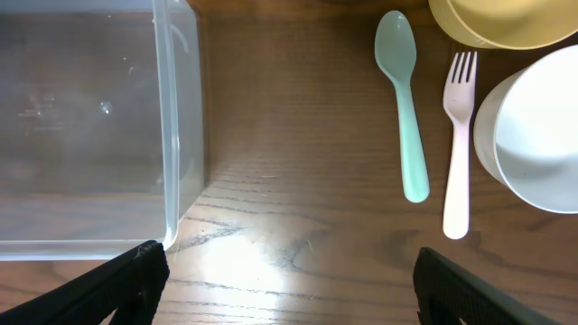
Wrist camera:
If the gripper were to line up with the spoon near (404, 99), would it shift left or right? right
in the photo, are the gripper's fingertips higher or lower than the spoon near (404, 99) The gripper's fingertips are lower in the photo.
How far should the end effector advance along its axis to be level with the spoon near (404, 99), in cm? Around 17 centimetres to go.
